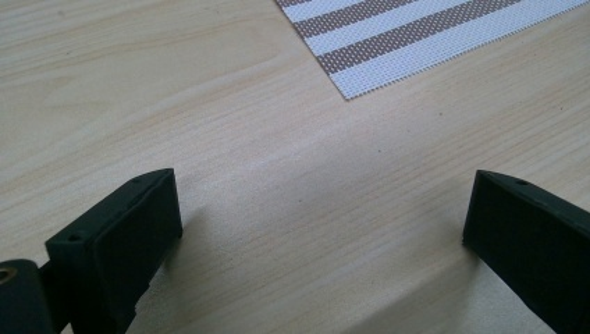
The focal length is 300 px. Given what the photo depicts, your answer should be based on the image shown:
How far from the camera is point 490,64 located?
0.13 m

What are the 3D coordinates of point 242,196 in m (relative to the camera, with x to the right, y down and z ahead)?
(-0.018, 0.010, 0.103)

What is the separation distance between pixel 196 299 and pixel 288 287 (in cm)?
2.8

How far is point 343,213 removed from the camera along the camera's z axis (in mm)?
100

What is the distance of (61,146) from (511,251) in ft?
0.49

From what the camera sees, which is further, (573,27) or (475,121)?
(573,27)

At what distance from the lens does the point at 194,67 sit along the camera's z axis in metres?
0.13

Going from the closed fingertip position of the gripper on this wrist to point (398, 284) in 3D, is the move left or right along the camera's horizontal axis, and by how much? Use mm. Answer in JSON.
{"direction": "right", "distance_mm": 22}

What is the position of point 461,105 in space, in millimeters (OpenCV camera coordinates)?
(66, -25, 119)

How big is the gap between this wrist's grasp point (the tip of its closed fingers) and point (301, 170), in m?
0.01

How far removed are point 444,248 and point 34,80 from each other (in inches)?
6.82

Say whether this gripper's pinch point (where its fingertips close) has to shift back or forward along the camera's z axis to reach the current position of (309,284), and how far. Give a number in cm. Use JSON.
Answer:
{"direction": "back", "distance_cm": 2.3}

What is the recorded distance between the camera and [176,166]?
0.357 ft

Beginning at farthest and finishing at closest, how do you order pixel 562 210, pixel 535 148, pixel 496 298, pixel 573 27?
pixel 573 27
pixel 535 148
pixel 496 298
pixel 562 210

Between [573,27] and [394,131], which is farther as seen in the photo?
[573,27]

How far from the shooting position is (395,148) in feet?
0.36

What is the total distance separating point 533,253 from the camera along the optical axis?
6.6cm

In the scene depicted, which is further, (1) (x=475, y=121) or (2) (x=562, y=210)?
(1) (x=475, y=121)

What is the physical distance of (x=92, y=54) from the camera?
133mm

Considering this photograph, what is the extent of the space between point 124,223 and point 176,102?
7.1 cm

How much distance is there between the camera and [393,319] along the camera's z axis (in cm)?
8.7

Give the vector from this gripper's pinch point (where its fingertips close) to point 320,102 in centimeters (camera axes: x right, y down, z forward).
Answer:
(0.1, -3.3, 0.7)

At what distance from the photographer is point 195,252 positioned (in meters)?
0.10

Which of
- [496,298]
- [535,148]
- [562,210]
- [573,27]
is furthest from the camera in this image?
[573,27]

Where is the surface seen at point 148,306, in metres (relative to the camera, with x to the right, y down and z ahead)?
(-0.043, 0.041, 0.089)

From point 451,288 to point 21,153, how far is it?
156 millimetres

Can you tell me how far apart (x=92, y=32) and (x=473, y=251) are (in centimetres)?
18.1
